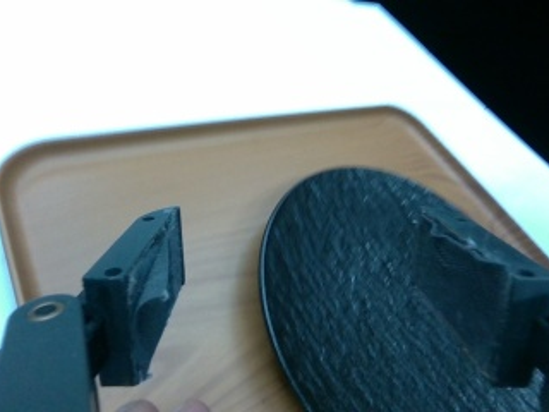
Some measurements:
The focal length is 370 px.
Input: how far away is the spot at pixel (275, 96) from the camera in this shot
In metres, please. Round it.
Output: roughly 0.34 m
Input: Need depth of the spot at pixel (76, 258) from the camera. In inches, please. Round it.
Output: roughly 7 in
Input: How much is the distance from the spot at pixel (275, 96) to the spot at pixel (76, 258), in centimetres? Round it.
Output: roughly 23 cm
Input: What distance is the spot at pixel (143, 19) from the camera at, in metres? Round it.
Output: roughly 0.34 m
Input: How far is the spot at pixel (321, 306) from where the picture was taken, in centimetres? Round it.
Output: roughly 21 cm
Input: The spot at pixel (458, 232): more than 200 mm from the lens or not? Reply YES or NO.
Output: NO
